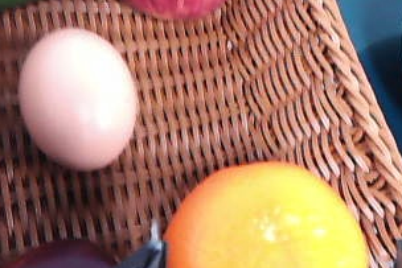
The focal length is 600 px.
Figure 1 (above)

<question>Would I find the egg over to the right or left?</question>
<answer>left</answer>
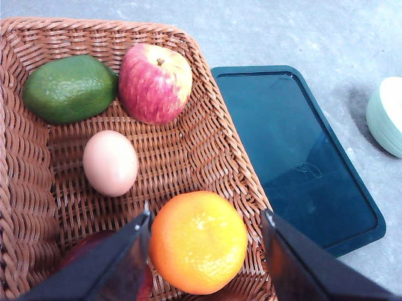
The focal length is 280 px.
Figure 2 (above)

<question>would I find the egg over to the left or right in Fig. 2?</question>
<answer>left</answer>
